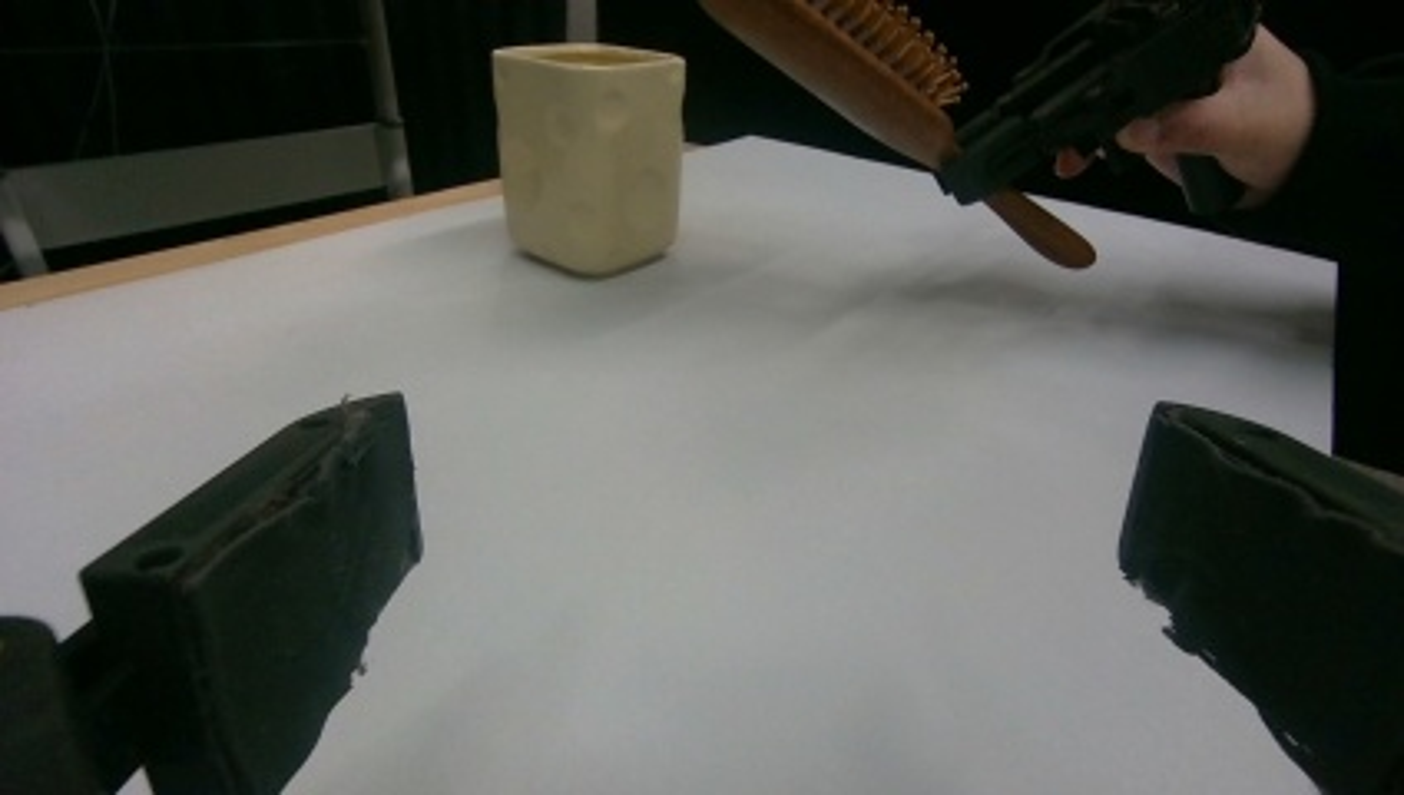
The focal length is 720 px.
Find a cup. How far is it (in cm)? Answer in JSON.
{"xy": [587, 97], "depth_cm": 34.4}
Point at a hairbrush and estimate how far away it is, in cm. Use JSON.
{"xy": [849, 48], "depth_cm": 30.4}
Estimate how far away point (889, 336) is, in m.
0.358
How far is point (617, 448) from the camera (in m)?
0.263
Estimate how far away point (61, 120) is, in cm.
152.4
